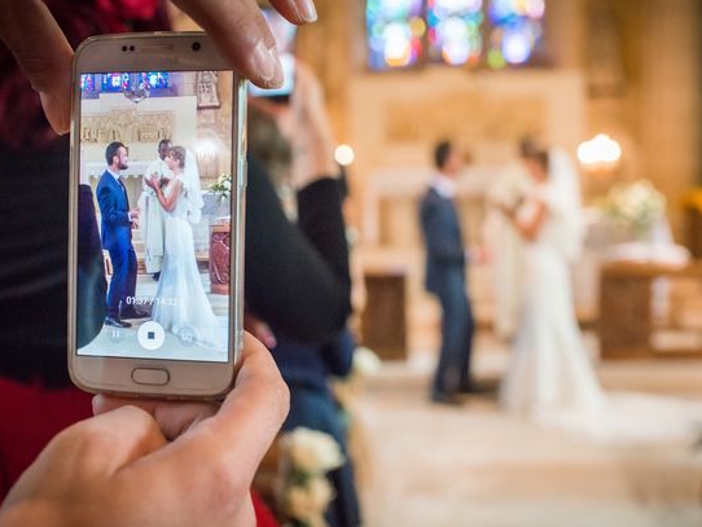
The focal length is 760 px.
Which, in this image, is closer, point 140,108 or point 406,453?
point 140,108

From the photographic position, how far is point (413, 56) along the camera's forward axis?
10.2 meters

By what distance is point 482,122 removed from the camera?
990 centimetres

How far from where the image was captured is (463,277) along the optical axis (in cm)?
488

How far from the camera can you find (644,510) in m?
3.03

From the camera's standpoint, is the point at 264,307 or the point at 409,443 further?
the point at 409,443

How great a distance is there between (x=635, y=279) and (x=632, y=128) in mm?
5370

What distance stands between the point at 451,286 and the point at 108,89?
177 inches

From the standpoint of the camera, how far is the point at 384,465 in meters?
3.64

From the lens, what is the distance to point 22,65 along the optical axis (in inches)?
16.8

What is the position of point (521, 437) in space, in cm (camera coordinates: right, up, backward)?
(90, -92, -406)

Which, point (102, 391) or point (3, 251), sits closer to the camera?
point (102, 391)

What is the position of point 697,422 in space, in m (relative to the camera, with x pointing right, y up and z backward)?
(1.91, -0.88, -4.26)

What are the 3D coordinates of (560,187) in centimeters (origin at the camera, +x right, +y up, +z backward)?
(126, 46, -462)

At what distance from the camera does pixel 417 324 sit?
737 cm

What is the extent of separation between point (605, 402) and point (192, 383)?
188 inches

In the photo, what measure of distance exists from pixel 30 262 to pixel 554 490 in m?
3.06

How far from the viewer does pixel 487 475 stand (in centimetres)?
342

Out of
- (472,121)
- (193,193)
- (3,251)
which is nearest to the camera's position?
(193,193)

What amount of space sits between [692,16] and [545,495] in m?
8.75

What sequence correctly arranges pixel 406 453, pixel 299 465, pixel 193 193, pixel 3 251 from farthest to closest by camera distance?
pixel 406 453
pixel 299 465
pixel 3 251
pixel 193 193

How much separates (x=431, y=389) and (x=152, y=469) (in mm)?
4701

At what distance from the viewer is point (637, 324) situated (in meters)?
5.78
